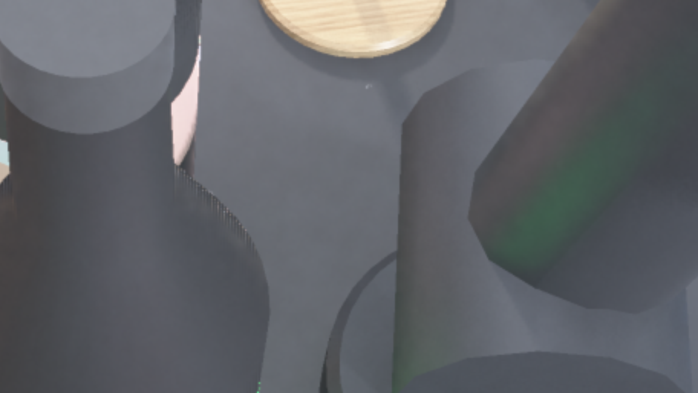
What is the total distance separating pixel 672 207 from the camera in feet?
1.18

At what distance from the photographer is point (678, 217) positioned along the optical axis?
14.28 inches

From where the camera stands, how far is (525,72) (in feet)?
1.45

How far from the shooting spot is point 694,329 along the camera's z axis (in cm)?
57.8

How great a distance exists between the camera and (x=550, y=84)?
0.38 meters

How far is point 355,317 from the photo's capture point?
0.53 m

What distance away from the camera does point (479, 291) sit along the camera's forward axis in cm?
41.3
